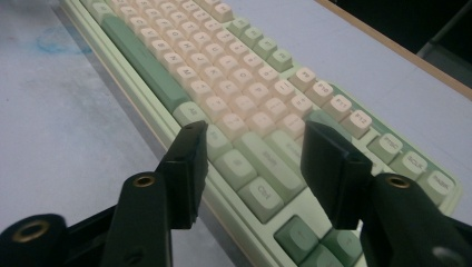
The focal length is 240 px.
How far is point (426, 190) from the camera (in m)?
0.162
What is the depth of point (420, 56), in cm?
133.3
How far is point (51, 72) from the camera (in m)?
0.193
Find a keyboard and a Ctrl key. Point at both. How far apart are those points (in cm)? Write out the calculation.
Keyboard: at (197, 66), depth ~ 19.3 cm
Ctrl key: at (257, 194), depth ~ 13.6 cm
Difference across the image ~ 9.8 cm
Depth difference = 19.3 - 13.6 = 5.7 cm
Straight-line distance = sqrt(difference across the image**2 + depth difference**2) = sqrt(9.8**2 + 5.7**2) = 11.3 cm
